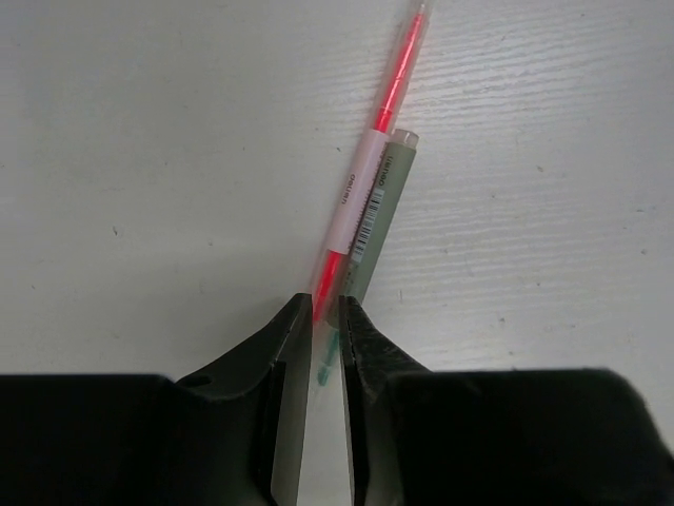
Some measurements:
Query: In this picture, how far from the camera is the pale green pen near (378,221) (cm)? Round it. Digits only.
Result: 16
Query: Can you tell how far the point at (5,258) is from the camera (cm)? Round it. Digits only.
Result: 17
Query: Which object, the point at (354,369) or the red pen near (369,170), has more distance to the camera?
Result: red pen near (369,170)
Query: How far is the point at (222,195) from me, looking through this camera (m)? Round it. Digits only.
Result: 0.16
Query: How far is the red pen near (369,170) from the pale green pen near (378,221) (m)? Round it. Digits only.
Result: 0.02
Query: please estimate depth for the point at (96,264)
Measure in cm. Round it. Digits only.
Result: 17
